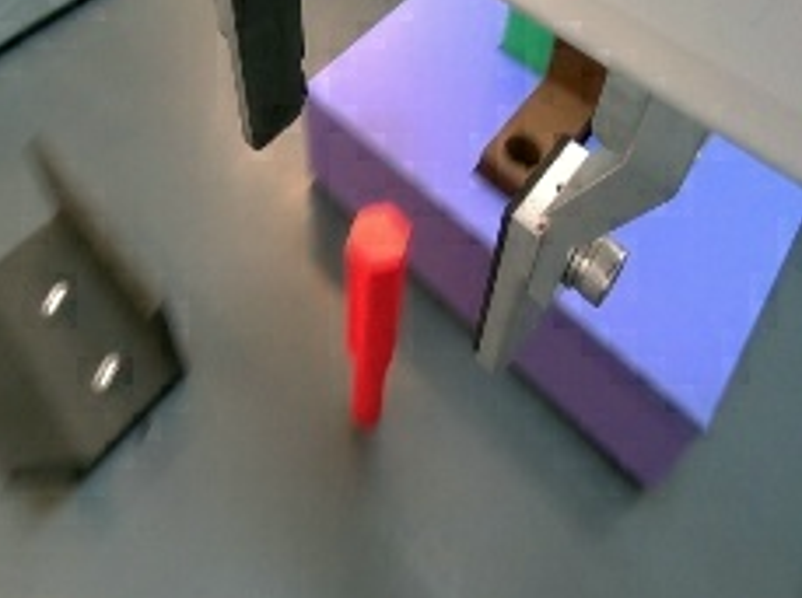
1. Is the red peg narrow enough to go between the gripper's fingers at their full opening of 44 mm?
Yes.
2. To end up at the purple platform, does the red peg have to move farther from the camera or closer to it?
Farther.
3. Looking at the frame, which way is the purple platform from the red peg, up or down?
Up.
